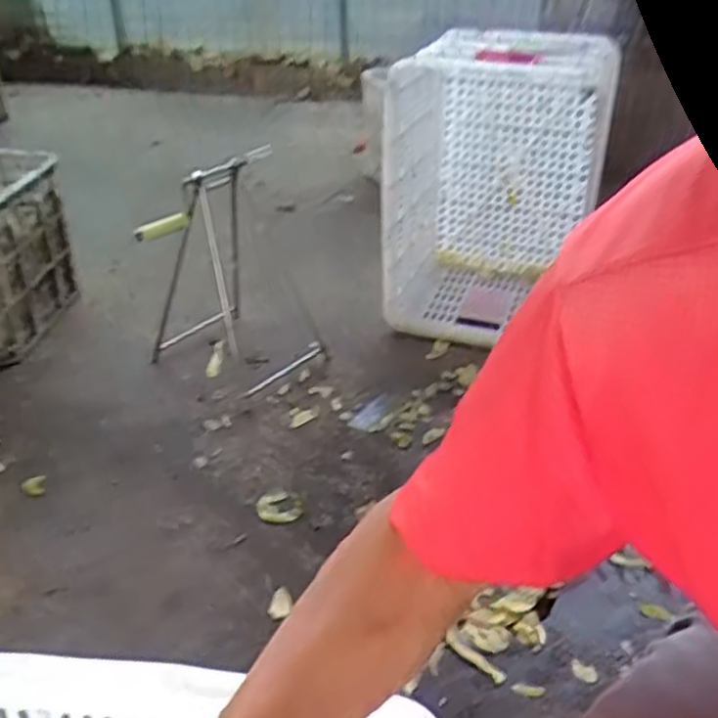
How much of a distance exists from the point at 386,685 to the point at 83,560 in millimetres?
698

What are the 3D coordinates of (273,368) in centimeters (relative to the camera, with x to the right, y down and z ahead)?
(-15.4, 1.7, 134.0)

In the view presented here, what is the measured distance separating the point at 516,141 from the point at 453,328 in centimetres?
41.3

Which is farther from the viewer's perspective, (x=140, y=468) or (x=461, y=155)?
(x=461, y=155)

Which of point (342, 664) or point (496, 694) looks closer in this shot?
point (342, 664)

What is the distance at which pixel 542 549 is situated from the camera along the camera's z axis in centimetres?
35.9

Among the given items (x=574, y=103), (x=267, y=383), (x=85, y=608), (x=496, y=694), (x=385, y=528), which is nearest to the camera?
(x=385, y=528)

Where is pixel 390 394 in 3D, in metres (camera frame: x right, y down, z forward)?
(0.056, 0.063, 1.306)

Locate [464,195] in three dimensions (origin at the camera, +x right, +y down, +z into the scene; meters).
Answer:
(0.226, -0.352, 1.603)

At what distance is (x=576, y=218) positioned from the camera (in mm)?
1527

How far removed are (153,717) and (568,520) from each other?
14.26 inches

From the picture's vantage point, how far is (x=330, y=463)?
3.777 feet

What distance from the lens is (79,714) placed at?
53.9 cm

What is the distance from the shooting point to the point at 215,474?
1123 mm

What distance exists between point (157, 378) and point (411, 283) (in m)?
0.535

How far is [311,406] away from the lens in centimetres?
127.9

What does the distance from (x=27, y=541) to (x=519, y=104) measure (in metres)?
1.193

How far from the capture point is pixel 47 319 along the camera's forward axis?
150.3 cm

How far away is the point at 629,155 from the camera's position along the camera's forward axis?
1.956 m

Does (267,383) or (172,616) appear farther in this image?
(267,383)

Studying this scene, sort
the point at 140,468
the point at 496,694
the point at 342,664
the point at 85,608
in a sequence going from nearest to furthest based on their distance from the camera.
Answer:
the point at 342,664 → the point at 496,694 → the point at 85,608 → the point at 140,468

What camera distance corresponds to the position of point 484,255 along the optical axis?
1.637m

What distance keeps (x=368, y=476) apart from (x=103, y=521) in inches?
15.11
